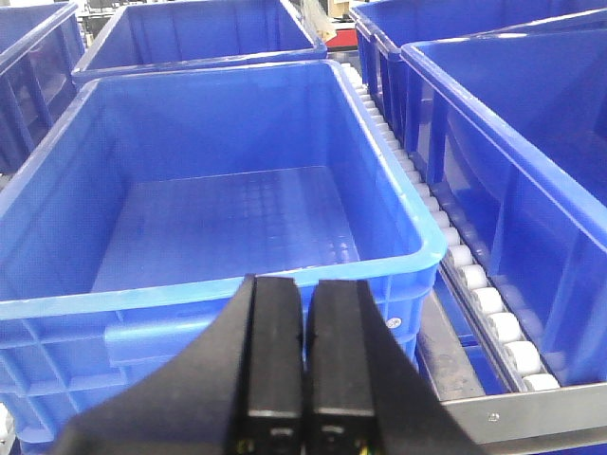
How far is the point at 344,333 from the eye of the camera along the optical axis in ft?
0.326

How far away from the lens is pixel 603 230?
0.984 ft

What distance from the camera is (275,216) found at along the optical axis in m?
0.596

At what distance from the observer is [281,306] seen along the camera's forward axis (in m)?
0.109

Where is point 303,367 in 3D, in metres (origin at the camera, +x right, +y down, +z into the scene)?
(0.002, 0.031, 0.091)

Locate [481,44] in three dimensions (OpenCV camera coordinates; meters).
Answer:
(0.271, -0.232, 0.673)

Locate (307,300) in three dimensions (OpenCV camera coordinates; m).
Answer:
(0.010, 0.057, 0.281)

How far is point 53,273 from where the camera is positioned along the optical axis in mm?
421

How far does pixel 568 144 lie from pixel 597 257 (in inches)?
19.59

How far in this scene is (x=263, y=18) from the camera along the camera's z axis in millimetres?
1043

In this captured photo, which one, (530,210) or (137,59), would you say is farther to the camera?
(137,59)

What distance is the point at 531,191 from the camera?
15.04 inches

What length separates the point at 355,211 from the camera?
0.524m

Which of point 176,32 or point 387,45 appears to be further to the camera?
point 176,32

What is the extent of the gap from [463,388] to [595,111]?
59.0cm

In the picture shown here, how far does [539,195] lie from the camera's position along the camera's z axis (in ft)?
1.224

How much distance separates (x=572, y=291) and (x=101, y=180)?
49.6cm

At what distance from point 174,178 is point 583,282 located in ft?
1.714

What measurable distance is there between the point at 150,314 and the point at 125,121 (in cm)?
42.3

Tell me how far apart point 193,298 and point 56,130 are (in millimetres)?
305

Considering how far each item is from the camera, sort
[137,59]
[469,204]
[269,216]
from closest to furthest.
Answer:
[469,204] < [269,216] < [137,59]

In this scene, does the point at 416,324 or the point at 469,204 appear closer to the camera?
the point at 416,324

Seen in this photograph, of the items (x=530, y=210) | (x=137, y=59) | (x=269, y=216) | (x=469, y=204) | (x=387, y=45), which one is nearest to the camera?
(x=530, y=210)
